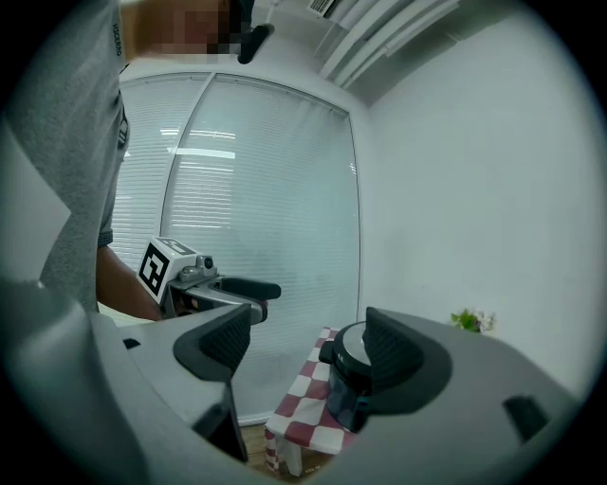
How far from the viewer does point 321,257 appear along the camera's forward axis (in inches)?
31.01

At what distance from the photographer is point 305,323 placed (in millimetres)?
725

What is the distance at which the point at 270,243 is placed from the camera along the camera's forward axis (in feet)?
2.222

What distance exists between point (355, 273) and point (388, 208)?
572 millimetres

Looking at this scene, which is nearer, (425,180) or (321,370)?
(321,370)

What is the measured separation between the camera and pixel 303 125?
79.1cm

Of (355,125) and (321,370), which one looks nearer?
(321,370)

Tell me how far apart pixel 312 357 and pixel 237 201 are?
0.762 metres

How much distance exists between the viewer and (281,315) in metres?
0.674

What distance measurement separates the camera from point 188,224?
53.0 centimetres

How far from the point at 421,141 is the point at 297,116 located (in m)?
0.865

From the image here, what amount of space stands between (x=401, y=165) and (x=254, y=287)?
47.88 inches

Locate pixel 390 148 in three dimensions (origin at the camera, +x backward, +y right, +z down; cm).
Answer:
(-94.9, 69.6, -74.2)

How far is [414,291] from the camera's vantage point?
781mm

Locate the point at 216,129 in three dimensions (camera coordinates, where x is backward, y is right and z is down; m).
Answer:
(-0.581, -0.464, -0.586)

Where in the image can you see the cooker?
[345,382]

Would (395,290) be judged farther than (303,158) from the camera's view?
Yes

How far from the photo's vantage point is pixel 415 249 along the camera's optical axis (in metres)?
0.804
